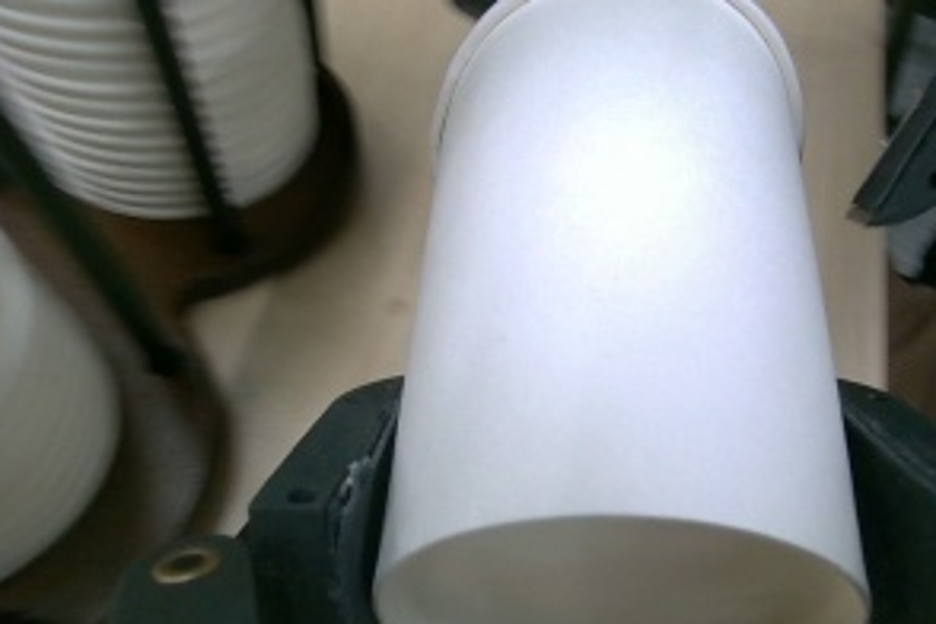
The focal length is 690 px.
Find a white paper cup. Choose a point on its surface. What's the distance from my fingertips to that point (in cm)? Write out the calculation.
Where the fingertips would meet: pixel (604, 428), depth: about 11.4 cm
White paper cup: pixel (622, 558), depth: about 6.5 cm
Ahead = object depth - fingertip depth = 6.5 - 11.4 = -4.9 cm
Right of the fingertips: about -0.2 cm
Down from the fingertips: about 0.9 cm
Straight-line distance = sqrt(ahead^2 + right^2 + down^2) = sqrt((-4.9)^2 + (-0.2)^2 + 0.9^2) = 5.0 cm
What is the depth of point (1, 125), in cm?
10.0
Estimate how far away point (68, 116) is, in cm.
15.5
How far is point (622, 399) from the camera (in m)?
0.064
